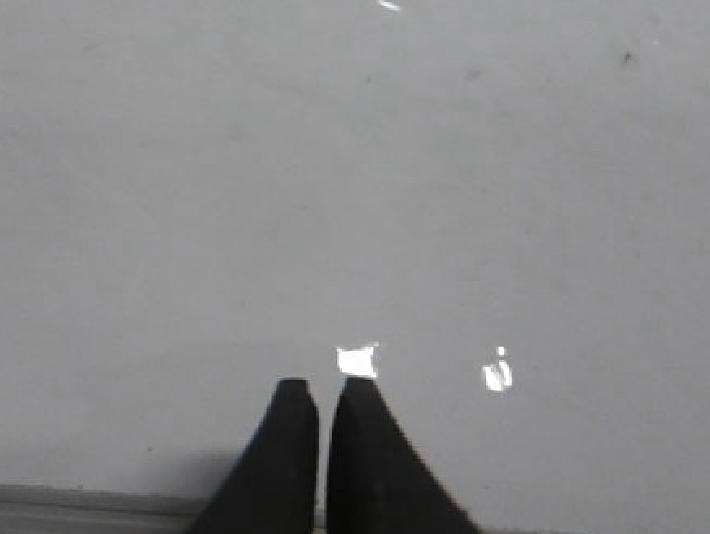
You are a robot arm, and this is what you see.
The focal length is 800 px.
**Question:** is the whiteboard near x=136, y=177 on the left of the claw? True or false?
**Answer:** true

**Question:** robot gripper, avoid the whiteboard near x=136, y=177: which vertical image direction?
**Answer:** down

